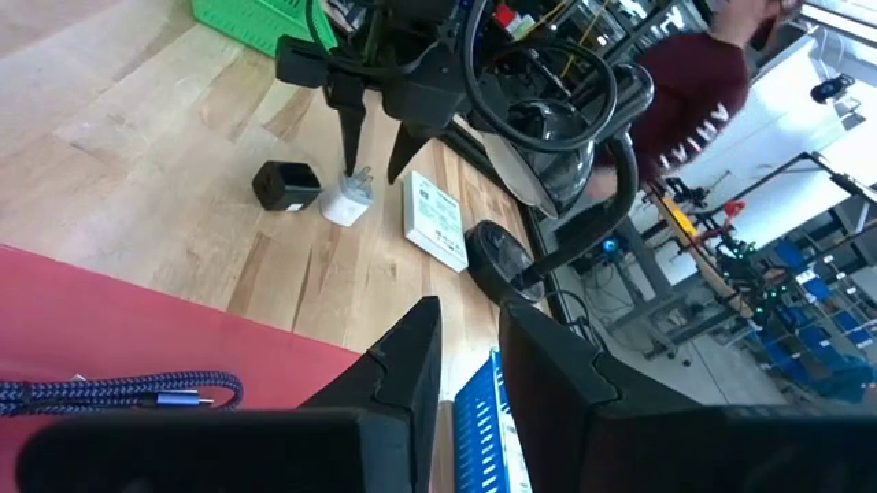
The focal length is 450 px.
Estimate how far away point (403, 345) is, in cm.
7.8
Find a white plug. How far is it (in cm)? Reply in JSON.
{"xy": [346, 200], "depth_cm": 39.0}
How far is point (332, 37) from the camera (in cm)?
52.4
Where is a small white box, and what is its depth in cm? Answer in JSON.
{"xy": [433, 218], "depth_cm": 50.4}
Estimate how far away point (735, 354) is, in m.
4.333
